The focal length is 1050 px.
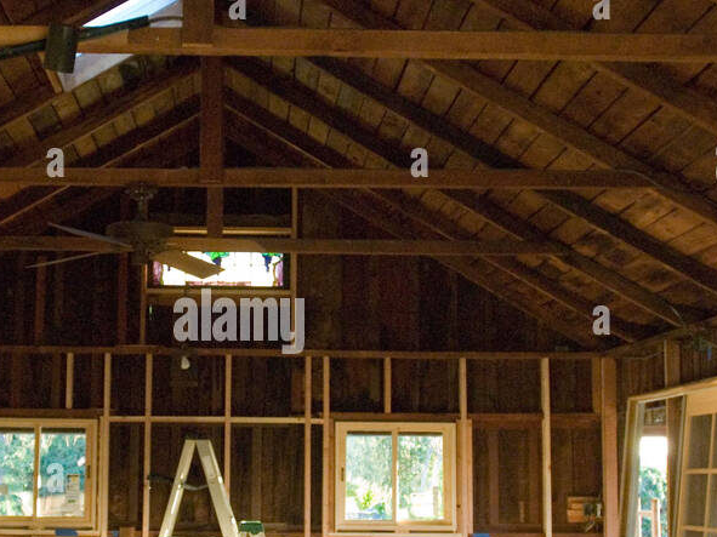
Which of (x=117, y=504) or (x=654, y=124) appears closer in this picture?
(x=654, y=124)

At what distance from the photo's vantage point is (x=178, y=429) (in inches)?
380

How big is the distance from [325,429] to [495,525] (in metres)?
1.83

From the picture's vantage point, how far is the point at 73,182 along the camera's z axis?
6478mm

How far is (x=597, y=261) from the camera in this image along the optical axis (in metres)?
8.36

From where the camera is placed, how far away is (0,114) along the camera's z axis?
7.06 meters

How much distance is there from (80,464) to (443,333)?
364 centimetres

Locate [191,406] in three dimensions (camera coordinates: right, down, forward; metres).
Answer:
(-1.57, 1.30, 9.67)

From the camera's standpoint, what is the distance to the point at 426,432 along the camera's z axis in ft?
32.5

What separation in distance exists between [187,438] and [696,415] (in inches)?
167

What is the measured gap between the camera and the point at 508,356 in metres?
10.0

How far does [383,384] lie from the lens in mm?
9913

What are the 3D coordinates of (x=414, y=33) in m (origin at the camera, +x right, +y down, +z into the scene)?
(0.23, -1.00, 4.70)

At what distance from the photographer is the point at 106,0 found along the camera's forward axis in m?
6.78

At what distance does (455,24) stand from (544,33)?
69.3 inches

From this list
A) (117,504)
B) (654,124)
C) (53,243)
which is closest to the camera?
(654,124)

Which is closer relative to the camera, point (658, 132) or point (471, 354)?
point (658, 132)

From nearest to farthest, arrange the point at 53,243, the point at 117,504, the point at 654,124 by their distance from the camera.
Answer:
the point at 654,124 → the point at 53,243 → the point at 117,504

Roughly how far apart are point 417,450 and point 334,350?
4.09 feet

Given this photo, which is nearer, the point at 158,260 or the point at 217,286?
the point at 158,260

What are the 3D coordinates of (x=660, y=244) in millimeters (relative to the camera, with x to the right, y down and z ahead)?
(2024, -144, 7441)

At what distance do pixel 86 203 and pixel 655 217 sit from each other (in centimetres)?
507

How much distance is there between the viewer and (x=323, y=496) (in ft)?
31.7
